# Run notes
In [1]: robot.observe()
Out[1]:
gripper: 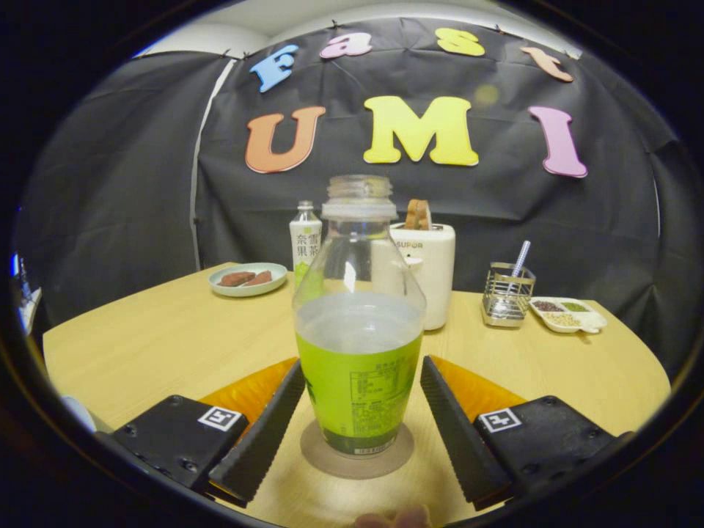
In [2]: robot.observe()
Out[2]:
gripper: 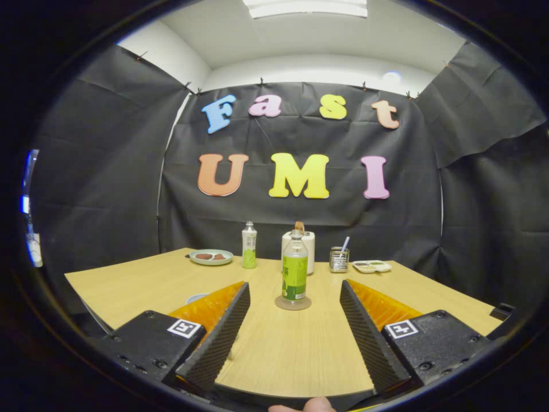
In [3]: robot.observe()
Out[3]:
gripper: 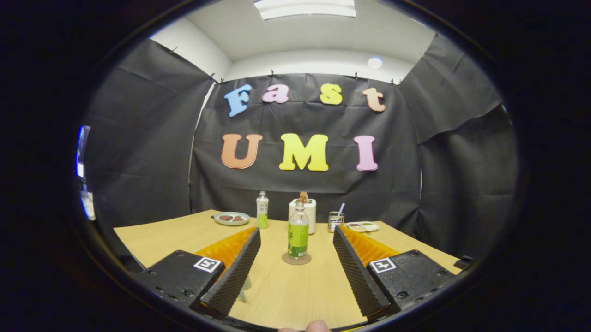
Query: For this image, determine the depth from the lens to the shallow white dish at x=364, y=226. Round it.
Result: 66cm
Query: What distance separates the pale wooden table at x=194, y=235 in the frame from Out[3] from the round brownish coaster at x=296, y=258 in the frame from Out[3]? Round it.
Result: 42cm
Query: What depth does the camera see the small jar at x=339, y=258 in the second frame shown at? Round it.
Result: 67cm
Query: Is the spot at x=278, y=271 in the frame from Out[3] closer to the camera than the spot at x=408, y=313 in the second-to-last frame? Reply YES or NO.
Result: NO
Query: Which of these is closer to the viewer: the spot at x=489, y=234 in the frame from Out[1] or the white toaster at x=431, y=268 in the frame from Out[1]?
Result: the white toaster at x=431, y=268 in the frame from Out[1]
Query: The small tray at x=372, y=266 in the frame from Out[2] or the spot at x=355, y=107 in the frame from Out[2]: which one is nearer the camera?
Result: the small tray at x=372, y=266 in the frame from Out[2]
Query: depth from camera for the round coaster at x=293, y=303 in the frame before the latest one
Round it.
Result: 39cm
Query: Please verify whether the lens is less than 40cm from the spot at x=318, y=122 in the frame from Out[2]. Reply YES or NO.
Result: NO
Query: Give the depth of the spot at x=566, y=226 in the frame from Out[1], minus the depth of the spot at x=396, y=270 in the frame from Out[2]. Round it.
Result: -18cm
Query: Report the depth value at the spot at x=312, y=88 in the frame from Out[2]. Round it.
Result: 102cm
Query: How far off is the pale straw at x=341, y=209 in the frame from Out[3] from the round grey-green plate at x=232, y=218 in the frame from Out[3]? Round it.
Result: 61cm
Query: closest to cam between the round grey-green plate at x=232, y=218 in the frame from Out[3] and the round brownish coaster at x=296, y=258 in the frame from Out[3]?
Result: the round brownish coaster
